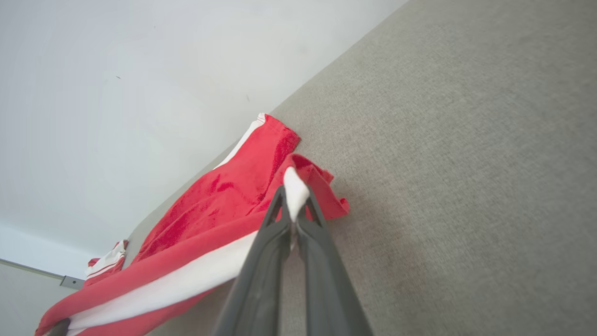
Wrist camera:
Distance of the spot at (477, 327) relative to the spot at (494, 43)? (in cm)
Around 22.1cm

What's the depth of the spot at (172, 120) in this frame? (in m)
Around 0.641m

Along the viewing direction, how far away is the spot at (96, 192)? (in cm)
Around 81.0cm

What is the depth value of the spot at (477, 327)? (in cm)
Around 11.6cm

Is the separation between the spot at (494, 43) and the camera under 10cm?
No

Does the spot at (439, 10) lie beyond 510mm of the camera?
No

